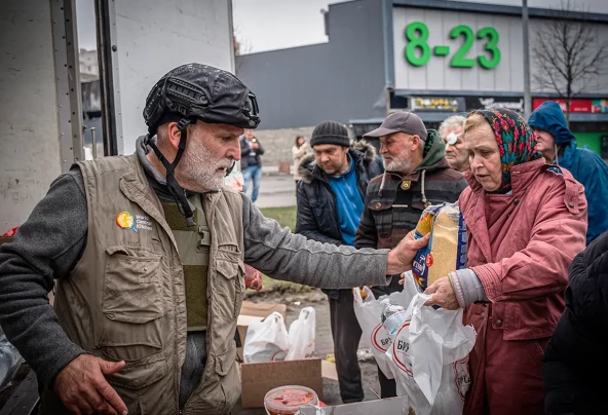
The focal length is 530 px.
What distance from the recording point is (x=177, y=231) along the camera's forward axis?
6.99ft

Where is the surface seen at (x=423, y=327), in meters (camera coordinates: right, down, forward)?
(0.53, 0.53, 2.36)

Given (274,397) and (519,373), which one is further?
(274,397)

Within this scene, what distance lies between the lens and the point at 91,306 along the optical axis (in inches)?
75.6

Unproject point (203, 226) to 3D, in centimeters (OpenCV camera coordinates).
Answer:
(-41, 8, 219)

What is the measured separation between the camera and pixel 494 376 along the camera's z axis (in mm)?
2412

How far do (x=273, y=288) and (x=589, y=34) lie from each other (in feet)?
68.6

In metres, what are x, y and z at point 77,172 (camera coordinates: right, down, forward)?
(-0.86, -0.13, 2.01)

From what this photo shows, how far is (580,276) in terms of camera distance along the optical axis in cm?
163

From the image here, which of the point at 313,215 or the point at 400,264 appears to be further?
the point at 313,215

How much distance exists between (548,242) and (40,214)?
1.99m

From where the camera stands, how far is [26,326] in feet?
5.98

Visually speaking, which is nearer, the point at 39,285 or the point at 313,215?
the point at 39,285

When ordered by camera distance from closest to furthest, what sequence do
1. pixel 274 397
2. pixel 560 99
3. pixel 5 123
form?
pixel 274 397, pixel 5 123, pixel 560 99

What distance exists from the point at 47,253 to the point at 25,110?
2.43m

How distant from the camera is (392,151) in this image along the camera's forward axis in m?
3.88

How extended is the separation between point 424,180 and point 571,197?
148 centimetres

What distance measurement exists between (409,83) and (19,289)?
19504mm

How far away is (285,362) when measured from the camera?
13.3ft

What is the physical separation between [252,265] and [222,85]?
894mm

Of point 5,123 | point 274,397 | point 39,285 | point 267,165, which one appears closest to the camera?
point 39,285

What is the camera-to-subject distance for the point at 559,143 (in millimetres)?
4802

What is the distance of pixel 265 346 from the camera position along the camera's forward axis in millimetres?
4366
